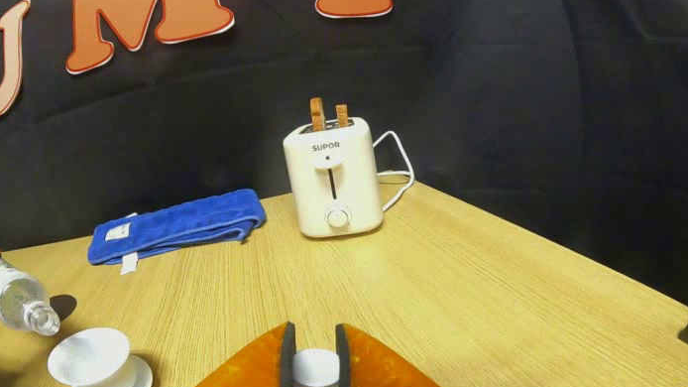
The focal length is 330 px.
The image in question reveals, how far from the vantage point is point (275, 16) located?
1.797 ft

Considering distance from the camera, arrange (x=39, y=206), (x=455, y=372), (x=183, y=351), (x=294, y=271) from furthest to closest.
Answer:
(x=39, y=206) > (x=294, y=271) > (x=183, y=351) > (x=455, y=372)

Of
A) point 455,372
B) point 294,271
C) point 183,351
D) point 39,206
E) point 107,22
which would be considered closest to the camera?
point 455,372

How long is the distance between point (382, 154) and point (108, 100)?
2.118ft

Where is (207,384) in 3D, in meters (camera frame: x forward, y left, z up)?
(0.086, 0.046, -0.077)

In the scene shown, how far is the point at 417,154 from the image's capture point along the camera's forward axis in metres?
0.77

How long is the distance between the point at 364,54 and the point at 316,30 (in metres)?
0.12

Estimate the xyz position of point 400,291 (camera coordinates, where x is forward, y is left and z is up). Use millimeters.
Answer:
(317, -60, -116)

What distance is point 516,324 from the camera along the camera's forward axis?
0.737ft

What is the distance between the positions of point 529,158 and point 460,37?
0.34 m

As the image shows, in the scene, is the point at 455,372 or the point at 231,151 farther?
the point at 231,151

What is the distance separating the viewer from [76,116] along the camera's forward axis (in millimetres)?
499

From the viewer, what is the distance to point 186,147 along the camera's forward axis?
61.6 centimetres

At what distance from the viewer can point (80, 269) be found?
44.2 centimetres

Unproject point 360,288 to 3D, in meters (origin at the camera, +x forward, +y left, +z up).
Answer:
(0.336, -0.020, -0.118)

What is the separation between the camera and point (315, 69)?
622 mm

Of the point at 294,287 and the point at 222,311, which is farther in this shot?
the point at 294,287

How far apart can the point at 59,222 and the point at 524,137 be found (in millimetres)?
1138

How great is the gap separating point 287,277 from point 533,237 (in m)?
0.32

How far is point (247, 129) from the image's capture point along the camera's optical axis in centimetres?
64.0

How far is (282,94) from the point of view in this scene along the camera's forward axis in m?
0.63

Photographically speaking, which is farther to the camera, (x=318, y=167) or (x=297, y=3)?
(x=297, y=3)

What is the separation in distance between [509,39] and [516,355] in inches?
25.96
